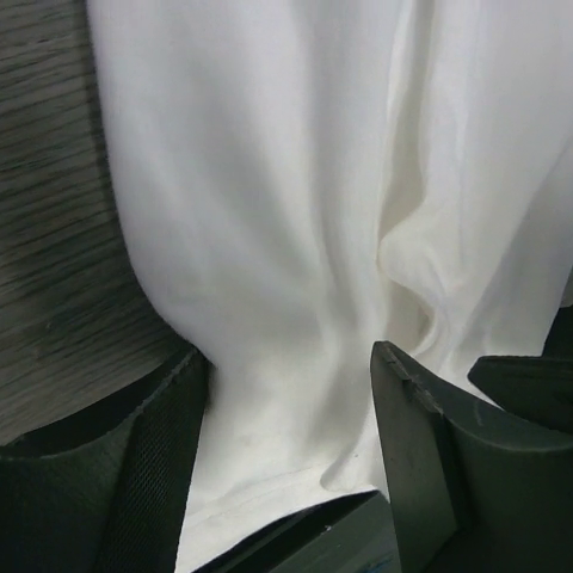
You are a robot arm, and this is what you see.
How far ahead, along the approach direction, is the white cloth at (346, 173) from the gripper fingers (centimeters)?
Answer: About 3.8 centimeters.
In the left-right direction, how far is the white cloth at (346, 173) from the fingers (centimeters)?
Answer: Right 1.7 centimeters.
